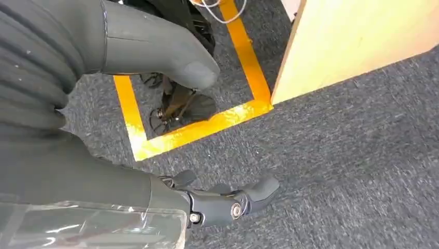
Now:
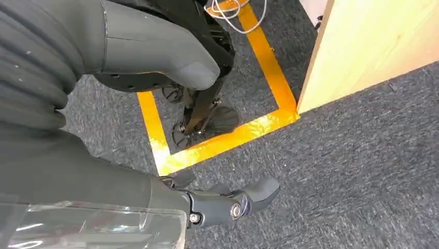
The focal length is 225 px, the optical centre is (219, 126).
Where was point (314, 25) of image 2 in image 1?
[291, 20]
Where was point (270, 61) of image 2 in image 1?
[248, 52]
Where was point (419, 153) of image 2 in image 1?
[374, 144]
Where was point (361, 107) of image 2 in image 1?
[328, 101]
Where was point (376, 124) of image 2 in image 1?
[340, 117]
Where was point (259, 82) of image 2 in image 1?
[236, 72]
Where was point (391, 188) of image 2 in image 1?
[349, 174]
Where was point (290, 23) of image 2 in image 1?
[269, 16]
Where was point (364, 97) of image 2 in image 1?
[331, 92]
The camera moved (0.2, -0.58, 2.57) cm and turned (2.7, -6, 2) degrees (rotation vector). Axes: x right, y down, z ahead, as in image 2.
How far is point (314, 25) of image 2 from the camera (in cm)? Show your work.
In image 1: (291, 20)
Lens distortion: small
Without the rotation = (291, 20) rotated by (-2.7, 6, -2) degrees = (312, 26)
Shift in x = 312 - 314 = -2 px, too small to triangulate
Depth ≈ 83.9 cm
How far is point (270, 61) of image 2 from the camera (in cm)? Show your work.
In image 1: (248, 52)
Lens distortion: small
Without the rotation = (248, 52) rotated by (-2.7, 6, -2) degrees = (269, 61)
Shift in x = 269 - 270 = -1 px, too small to triangulate
Depth ≈ 83.4 cm
